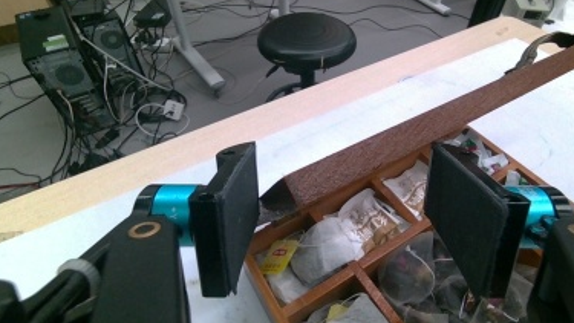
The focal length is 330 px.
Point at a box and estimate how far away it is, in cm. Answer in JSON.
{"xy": [355, 279], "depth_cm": 23.6}
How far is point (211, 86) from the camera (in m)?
1.482
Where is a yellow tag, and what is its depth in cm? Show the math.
Position in the image: (283, 247)
Edge pixels: (269, 272), (287, 240)
Span in pixels = √((287 - 269)² + (272 - 240)²) = 37 px
True span ≈ 2.7 cm
Depth = focal length × true span / span in pixels = 330 × 2.7 / 37 = 24.1 cm
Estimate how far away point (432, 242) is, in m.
0.256
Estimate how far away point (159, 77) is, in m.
1.628
